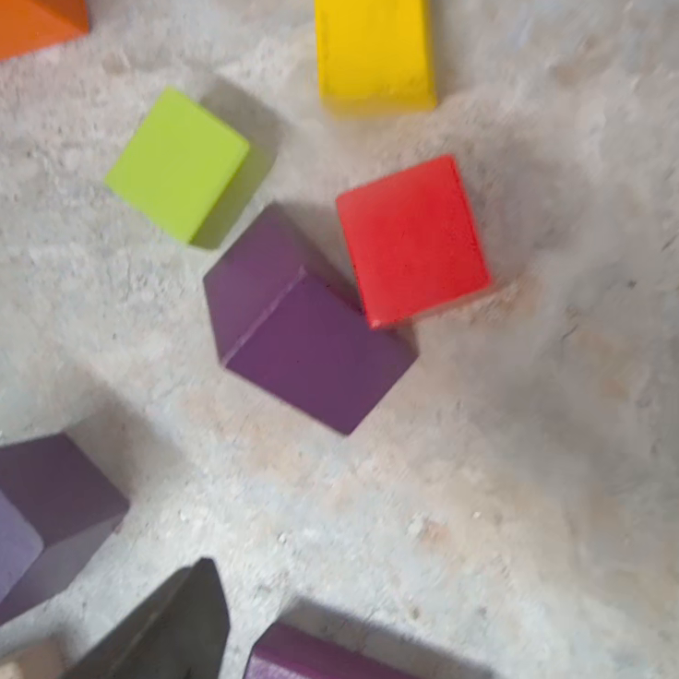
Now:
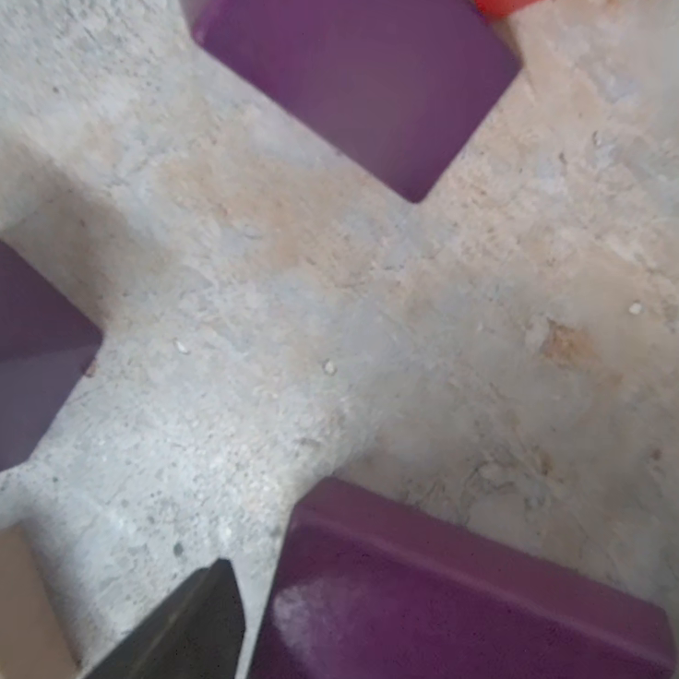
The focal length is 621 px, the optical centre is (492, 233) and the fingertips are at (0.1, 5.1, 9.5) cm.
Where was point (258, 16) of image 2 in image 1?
[262, 354]
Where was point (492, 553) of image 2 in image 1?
[377, 671]
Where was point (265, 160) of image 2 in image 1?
[251, 397]
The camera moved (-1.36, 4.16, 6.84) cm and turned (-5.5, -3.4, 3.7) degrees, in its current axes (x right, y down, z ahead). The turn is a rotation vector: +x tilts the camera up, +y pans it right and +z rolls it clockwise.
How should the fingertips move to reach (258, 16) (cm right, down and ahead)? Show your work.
In image 1: (262, 354)
Lens distortion: small, but non-square pixels can throw off triangulation
Estimated depth ≈ 8.2 cm
Right of the camera ≈ -3.1 cm
Down from the camera ≈ -2.7 cm
From the fingertips = (right, down, depth) − fingertips = (-3.1, -2.7, 8.2) − (0.1, 5.1, 9.5) = (-3.2, -7.8, -1.3) cm
Is that point where the fingertips would close? no
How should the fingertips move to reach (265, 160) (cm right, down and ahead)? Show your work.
In image 1: (251, 397)
Lens distortion: small, but non-square pixels can throw off triangulation
Estimated depth ≈ 11.0 cm
Right of the camera = (x − centre x) × depth / focal length = (265 − 492) × 11.0 / 621 = -4.0 cm
Down from the camera = (y − centre y) × depth / focal length = (160 − 233) × 11.0 / 621 = -1.3 cm
From the fingertips = (right, down, depth) − fingertips = (-4.0, -1.3, 11.0) − (0.1, 5.1, 9.5) = (-4.1, -6.4, 1.5) cm
Is that point where the fingertips would close? no
